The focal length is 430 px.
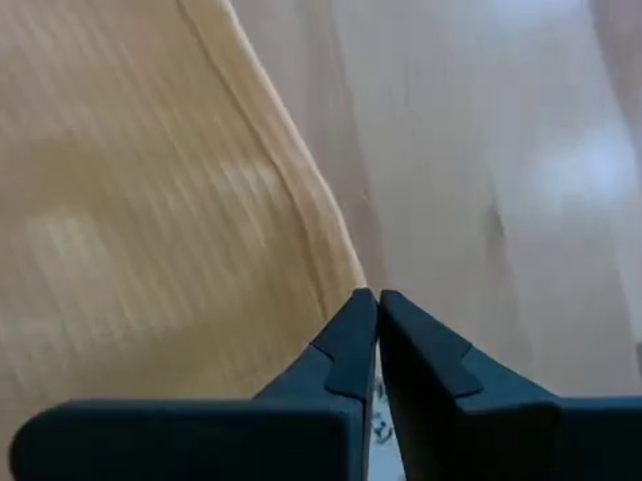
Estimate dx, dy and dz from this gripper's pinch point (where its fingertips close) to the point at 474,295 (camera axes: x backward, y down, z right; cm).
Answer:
(-3.9, 0.0, 3.6)

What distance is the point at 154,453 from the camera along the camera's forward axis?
3.6cm

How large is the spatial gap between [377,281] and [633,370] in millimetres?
109

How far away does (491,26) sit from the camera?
157 millimetres

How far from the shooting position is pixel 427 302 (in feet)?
0.471

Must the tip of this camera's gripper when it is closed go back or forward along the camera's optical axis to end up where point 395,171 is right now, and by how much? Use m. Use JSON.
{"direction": "forward", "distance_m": 0.036}

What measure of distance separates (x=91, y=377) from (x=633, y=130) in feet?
0.685

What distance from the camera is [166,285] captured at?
123mm

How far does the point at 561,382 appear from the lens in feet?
0.496

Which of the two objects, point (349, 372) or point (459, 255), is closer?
point (349, 372)

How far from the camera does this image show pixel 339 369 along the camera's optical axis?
6.6 cm

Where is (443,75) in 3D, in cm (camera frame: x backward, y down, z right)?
(-15.1, -5.9, 4.4)

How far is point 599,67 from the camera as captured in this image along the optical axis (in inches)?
6.53

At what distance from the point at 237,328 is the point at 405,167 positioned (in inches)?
2.95

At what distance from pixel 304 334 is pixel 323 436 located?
0.306 ft

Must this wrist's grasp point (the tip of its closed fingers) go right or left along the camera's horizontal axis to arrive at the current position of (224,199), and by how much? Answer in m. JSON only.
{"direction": "left", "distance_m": 0.045}

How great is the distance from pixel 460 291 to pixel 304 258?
0.057 metres

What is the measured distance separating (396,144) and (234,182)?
55 millimetres

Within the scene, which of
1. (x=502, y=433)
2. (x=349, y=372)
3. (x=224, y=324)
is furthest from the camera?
(x=224, y=324)

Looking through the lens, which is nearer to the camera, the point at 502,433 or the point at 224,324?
the point at 502,433

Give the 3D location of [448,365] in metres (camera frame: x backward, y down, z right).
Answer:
(-0.066, 0.019, 0.020)

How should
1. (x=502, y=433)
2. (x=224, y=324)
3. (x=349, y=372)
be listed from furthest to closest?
(x=224, y=324), (x=349, y=372), (x=502, y=433)

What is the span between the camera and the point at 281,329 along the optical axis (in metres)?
0.126

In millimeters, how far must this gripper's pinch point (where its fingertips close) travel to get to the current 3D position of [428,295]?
40

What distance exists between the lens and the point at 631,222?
16.3 centimetres

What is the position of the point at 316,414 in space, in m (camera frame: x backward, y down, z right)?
(-0.035, 0.014, 0.000)

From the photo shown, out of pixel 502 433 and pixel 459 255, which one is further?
pixel 459 255
